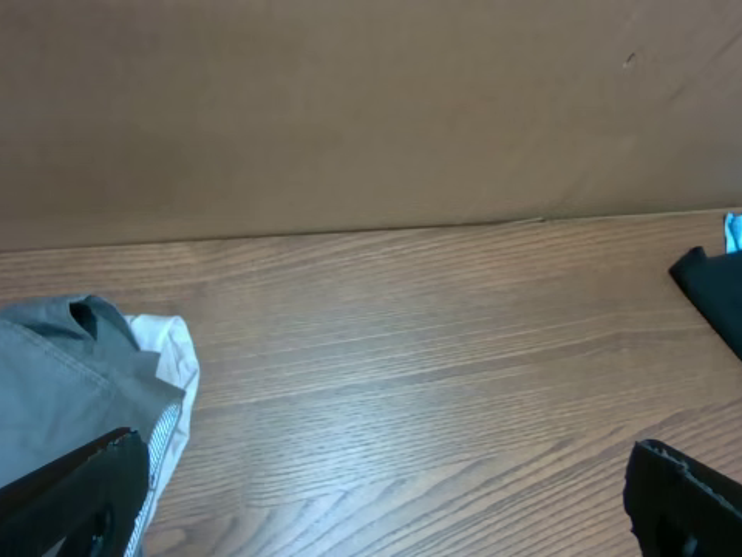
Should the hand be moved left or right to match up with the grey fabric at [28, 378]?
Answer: left
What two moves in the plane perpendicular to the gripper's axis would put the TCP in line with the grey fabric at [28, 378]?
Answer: left by 23.2 cm, then down by 12.6 cm
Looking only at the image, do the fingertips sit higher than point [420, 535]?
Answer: yes
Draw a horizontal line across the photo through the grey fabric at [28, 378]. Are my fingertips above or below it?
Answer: below
